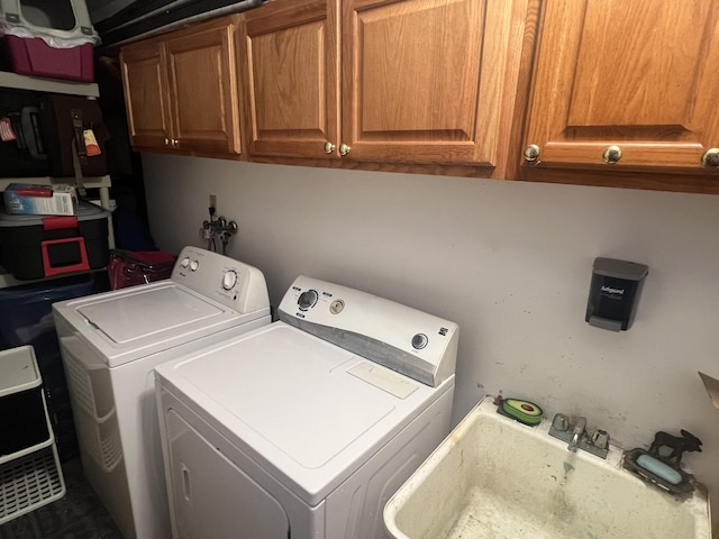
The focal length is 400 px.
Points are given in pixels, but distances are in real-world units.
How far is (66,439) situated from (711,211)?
9.15ft

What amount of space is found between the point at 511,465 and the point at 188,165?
2204 millimetres

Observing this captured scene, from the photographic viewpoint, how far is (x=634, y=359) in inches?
41.7

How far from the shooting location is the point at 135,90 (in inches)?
70.4

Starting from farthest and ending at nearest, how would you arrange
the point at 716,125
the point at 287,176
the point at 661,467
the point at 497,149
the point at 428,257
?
the point at 287,176
the point at 428,257
the point at 661,467
the point at 497,149
the point at 716,125

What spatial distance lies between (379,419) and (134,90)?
1.77m

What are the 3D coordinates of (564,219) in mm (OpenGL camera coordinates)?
(559, 136, -1092)

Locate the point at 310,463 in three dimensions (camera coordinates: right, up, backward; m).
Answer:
(-0.11, -0.43, -0.89)

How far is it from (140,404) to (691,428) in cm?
161

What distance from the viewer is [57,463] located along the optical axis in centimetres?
186

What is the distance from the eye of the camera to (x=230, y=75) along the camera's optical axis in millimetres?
1317

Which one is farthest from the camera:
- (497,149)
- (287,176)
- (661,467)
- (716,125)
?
(287,176)

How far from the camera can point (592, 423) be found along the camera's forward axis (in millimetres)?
1171

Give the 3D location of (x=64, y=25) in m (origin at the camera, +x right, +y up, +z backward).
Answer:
(-1.47, 1.22, -1.99)

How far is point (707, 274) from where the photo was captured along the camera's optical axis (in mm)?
921

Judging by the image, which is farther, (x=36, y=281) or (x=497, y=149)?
(x=36, y=281)

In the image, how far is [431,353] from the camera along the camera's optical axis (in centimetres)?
121

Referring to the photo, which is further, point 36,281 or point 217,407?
point 36,281

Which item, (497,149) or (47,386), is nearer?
(497,149)

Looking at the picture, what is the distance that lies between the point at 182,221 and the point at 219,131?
1264 mm

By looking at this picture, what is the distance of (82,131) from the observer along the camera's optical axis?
1.94 meters

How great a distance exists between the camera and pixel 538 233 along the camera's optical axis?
114 cm

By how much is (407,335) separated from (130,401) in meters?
0.94
